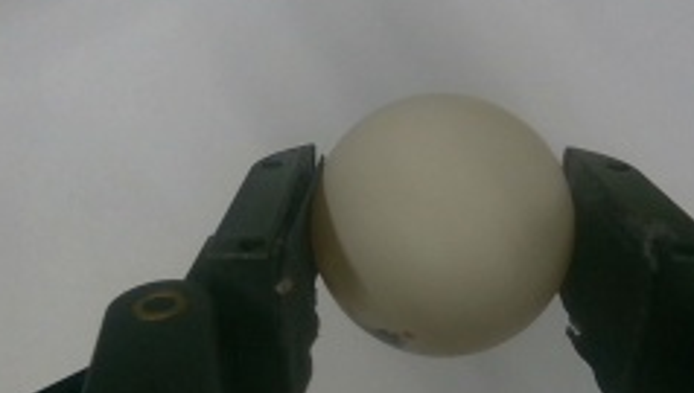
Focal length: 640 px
- the spot at (x=255, y=254) range from camera: 0.08 m.
- far object the cream ball @ (x=438, y=219) vs the spot at (x=71, y=144): The spot at (x=71, y=144).
- estimated depth of the spot at (x=406, y=112): 0.10 m.
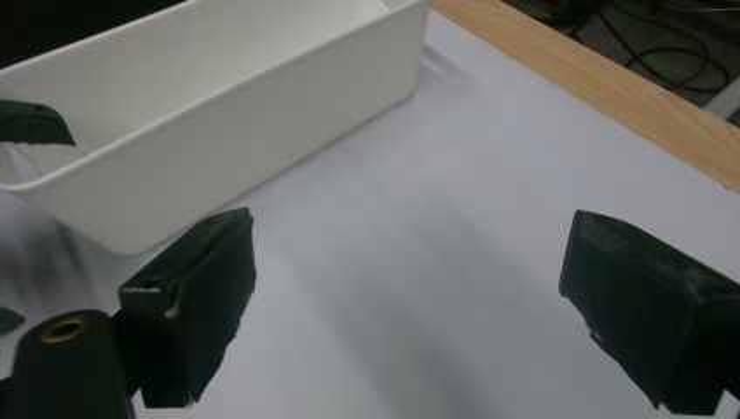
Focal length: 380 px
- the wooden strip @ (x=601, y=82) range from camera: 0.37 m.
- far object the spot at (x=53, y=301) vs the spot at (x=681, y=48): The spot at (x=681, y=48).
- estimated depth of the bin @ (x=217, y=114): 0.21 m.
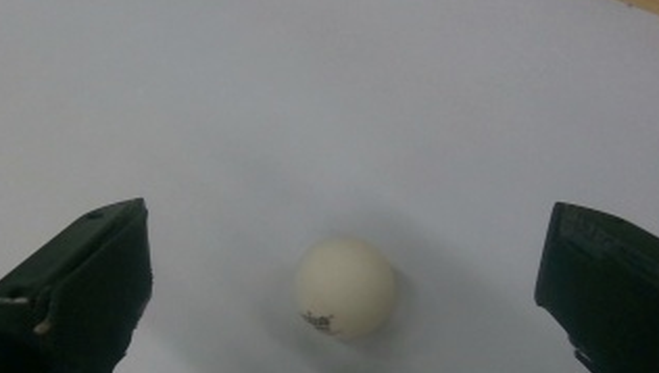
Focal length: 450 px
- the ball @ (x=343, y=288) range from camera: 0.16 m.
- far object the spot at (x=395, y=205) vs the spot at (x=345, y=344): The spot at (x=395, y=205).
- estimated depth of the spot at (x=449, y=84): 0.27 m.
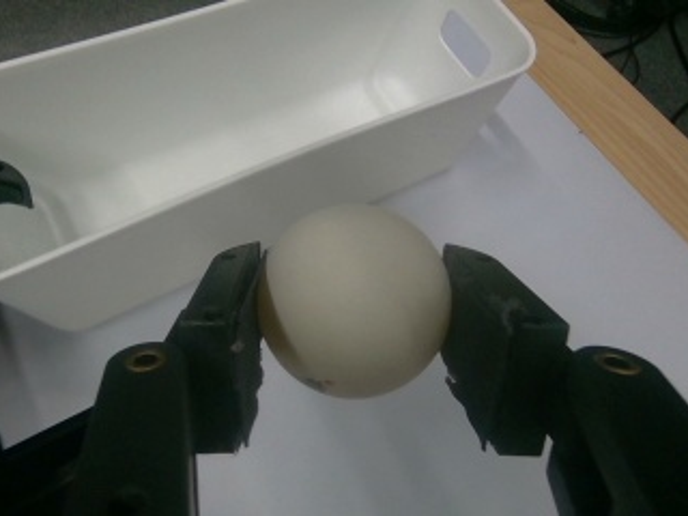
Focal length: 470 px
- the cream ball @ (x=351, y=299) range from camera: 0.08 m.
- far object the spot at (x=377, y=222) vs the spot at (x=555, y=289): The spot at (x=555, y=289).
- estimated depth of the white bin @ (x=173, y=138): 0.28 m.
